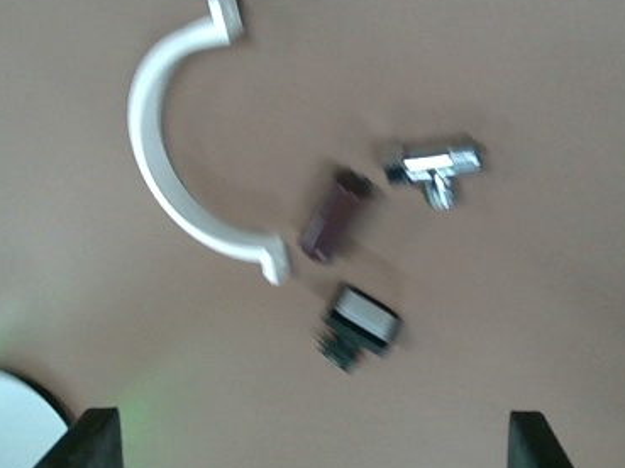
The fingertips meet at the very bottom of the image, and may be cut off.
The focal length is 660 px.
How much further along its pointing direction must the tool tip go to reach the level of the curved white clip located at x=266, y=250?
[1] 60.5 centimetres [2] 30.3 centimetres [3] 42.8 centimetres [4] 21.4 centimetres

[2]

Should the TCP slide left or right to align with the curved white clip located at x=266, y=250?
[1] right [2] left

[2]

